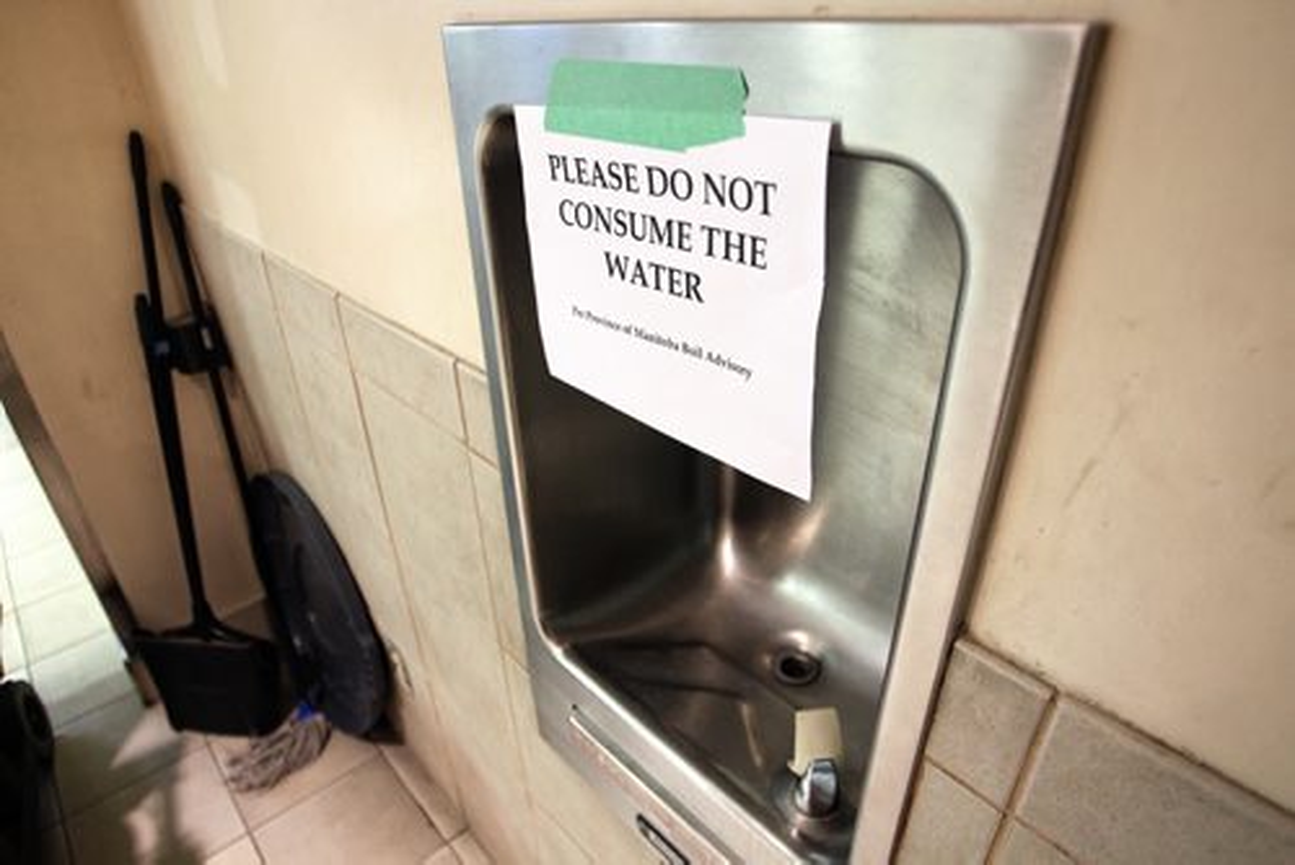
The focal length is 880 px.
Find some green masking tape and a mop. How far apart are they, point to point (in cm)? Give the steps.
Green masking tape: at (646, 102), depth ~ 53.4 cm
Mop: at (291, 586), depth ~ 146.0 cm
Offset across the image ~ 74.5 cm
Depth offset = 146.0 - 53.4 = 92.6 cm
Total distance = sqrt(offset across the image**2 + depth offset**2) = sqrt(74.5**2 + 92.6**2) = 118.8 cm
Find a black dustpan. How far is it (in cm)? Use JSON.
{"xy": [203, 646], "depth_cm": 146.8}
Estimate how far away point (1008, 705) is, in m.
0.516
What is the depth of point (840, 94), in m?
0.471
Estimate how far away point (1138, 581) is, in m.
0.467
